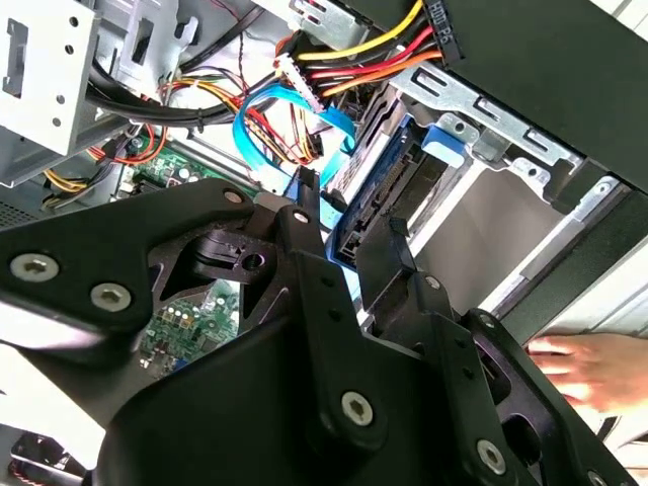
Input: Give the depth of the point at (204, 117) relative to the camera.
1: 0.77 meters 2: 0.15 meters 3: 0.26 meters 4: 0.45 meters
Output: 3
Input: Give the depth of the point at (142, 285) relative to the camera.
1: 0.05 meters 2: 0.07 meters 3: 0.14 meters 4: 0.10 meters
Output: 2
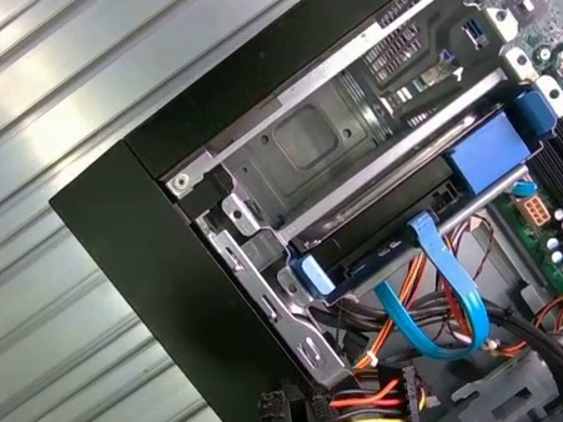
Input: Give the depth of the disk at (407, 232) relative to the camera.
1: 0.41 meters 2: 1.82 meters 3: 0.87 meters 4: 0.20 meters
Output: 4
Input: Give the depth of the point at (557, 380) relative to the camera.
1: 0.18 meters 2: 0.29 meters
Output: 2
